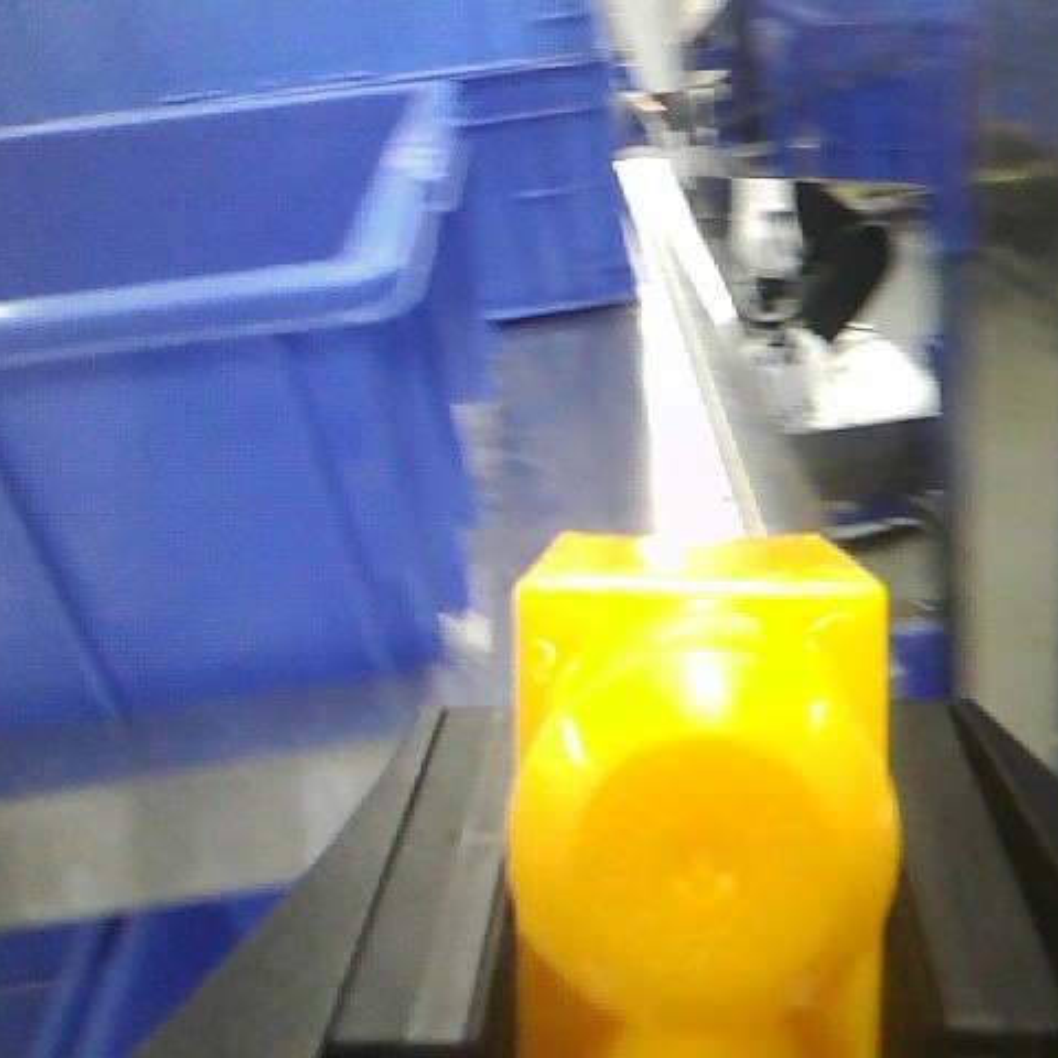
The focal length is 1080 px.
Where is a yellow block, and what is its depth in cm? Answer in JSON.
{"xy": [702, 772], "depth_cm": 7.8}
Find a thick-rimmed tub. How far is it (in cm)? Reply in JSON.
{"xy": [214, 397], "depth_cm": 37.0}
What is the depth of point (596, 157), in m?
0.740
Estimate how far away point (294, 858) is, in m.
0.399
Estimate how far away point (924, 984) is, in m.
0.078
